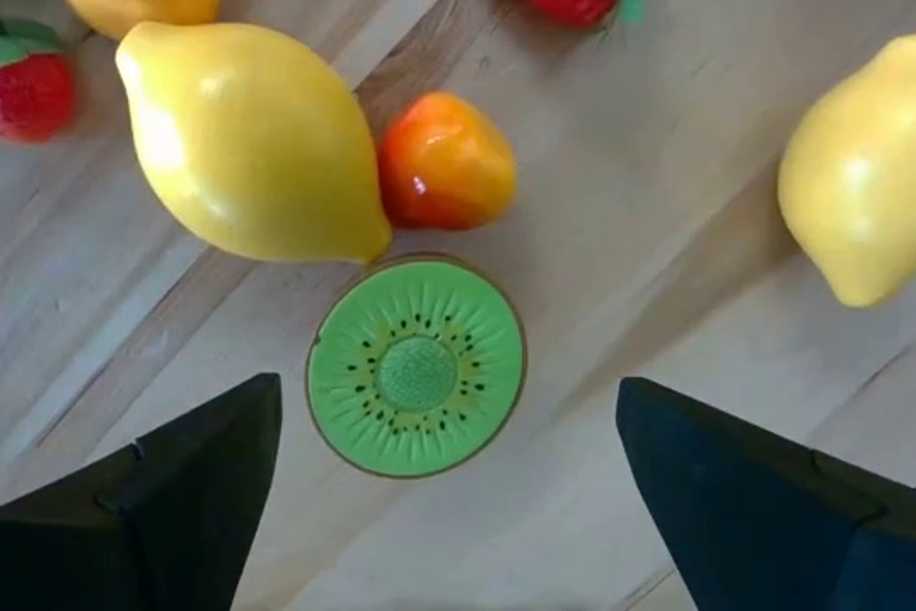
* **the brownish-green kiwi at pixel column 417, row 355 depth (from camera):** 12 centimeters
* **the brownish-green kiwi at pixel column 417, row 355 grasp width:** 5 centimeters
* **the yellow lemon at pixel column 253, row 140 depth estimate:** 10 centimeters
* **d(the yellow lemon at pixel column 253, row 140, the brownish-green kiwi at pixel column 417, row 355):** 5 centimeters
